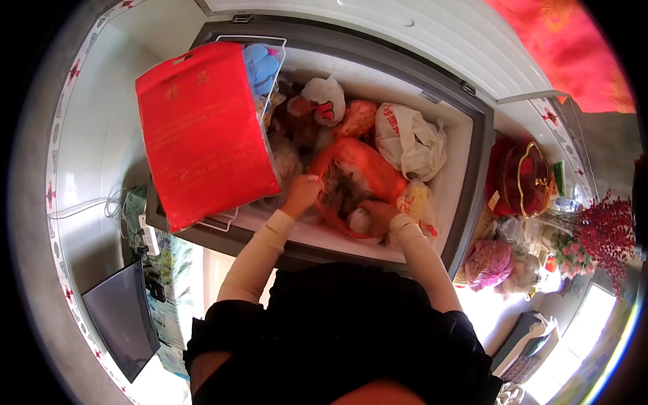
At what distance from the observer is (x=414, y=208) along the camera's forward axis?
525 millimetres

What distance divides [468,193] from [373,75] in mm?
377

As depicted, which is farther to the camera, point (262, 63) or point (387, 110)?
point (387, 110)

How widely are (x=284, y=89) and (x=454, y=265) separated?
67.4 centimetres

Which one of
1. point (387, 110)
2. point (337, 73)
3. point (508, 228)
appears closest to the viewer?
point (337, 73)

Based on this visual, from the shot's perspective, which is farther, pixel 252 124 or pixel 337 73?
pixel 337 73

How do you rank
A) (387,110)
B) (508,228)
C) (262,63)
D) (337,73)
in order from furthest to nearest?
(508,228) → (387,110) → (337,73) → (262,63)

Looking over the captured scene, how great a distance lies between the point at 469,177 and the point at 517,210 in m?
0.32

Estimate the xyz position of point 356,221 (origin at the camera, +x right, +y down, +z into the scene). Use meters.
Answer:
(0.060, 0.036, 0.530)

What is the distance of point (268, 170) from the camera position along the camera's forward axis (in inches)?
16.47

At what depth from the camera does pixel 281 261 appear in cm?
42.5

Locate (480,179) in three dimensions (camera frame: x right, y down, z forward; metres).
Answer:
(0.383, -0.072, 0.436)

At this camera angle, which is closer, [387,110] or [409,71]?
[409,71]

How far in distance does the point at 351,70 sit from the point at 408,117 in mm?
189

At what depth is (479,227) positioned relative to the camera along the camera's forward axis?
2.142 ft

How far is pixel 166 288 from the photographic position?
2.409ft

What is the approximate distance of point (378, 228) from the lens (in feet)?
1.66

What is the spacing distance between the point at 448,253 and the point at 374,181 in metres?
0.27

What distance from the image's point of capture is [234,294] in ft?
0.95

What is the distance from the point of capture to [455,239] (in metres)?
0.46

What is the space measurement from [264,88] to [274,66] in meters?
0.06

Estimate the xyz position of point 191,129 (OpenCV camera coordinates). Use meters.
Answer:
(-0.285, -0.156, 0.323)

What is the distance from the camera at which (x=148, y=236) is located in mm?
669
